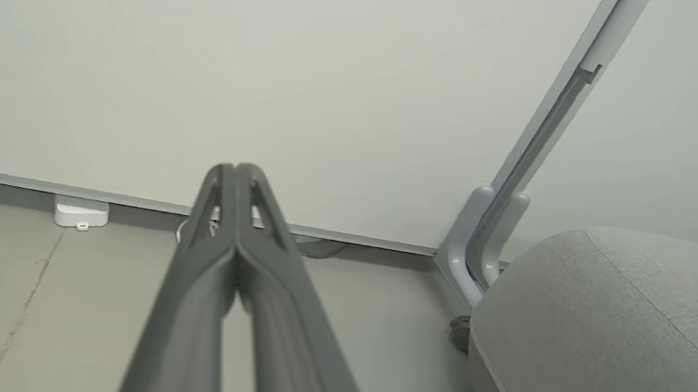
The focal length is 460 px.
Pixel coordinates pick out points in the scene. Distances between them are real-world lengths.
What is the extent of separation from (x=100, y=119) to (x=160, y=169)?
13.2 cm

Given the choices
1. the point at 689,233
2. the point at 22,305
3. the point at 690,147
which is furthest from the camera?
the point at 689,233

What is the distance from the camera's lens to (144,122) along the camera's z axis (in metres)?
0.692

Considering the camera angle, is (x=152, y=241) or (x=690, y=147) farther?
(x=690, y=147)

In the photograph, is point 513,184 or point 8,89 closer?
point 8,89

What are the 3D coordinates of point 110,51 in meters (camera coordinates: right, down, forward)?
(-0.349, -0.214, 0.613)

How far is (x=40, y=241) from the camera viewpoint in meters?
0.701

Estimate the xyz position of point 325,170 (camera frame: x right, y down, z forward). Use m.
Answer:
(-0.041, -0.045, 0.834)

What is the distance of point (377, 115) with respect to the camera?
31.18 inches

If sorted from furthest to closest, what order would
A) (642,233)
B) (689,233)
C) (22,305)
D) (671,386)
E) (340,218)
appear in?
(689,233) > (340,218) > (642,233) > (22,305) > (671,386)

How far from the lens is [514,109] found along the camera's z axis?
2.797 feet

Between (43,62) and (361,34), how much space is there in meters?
0.485

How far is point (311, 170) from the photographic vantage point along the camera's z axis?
2.713 ft

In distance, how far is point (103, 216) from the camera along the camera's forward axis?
78.0 cm

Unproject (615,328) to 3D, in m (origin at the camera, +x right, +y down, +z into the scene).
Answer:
(0.281, 0.140, 0.573)

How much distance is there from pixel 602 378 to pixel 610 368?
15 mm

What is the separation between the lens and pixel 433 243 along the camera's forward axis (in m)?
1.000

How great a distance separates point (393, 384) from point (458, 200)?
0.359m

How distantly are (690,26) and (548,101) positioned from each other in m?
0.244

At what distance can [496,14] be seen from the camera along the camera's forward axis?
73.9cm

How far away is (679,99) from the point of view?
91.8 centimetres

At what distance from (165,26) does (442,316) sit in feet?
2.416

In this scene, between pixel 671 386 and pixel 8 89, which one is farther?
pixel 8 89
